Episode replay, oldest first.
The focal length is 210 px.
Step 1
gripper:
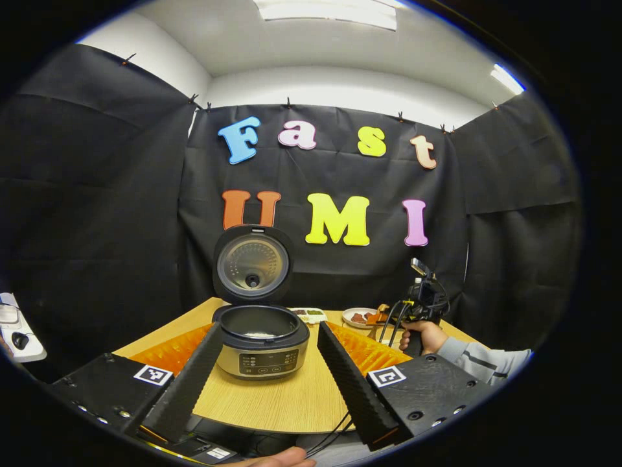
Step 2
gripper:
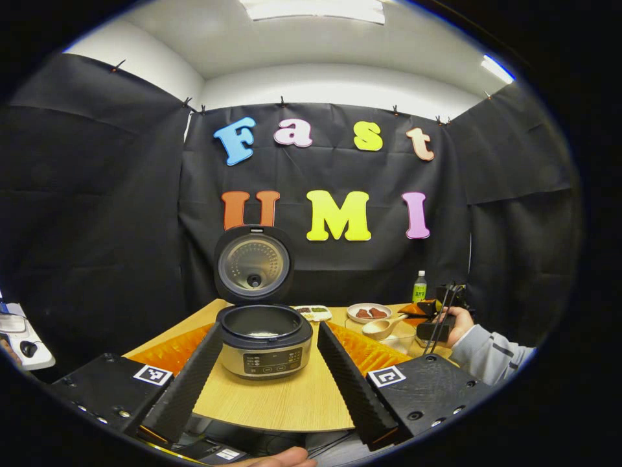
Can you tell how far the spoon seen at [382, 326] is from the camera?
47.4 cm.
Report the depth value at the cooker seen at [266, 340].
35.2 cm.
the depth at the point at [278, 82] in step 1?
138.2 cm.
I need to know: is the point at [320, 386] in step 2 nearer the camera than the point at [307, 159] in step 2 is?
Yes.
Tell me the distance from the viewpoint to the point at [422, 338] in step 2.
30.6 cm.
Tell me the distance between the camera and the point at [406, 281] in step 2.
106.7 cm.
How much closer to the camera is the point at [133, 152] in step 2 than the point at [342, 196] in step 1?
48.0 cm.
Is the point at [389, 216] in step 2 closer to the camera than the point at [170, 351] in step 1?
No.
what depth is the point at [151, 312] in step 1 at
72.8 cm.
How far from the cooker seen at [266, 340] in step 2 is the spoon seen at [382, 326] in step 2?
30.7 cm.
